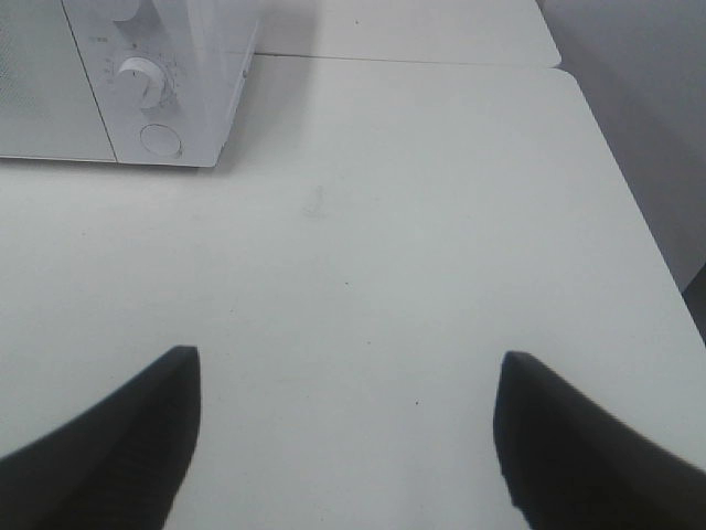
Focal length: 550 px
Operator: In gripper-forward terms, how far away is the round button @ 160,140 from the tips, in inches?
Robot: 16 in.
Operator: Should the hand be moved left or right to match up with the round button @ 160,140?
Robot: Left.
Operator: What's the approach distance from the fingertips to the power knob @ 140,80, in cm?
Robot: 35 cm.
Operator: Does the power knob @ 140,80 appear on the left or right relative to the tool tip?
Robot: Left.
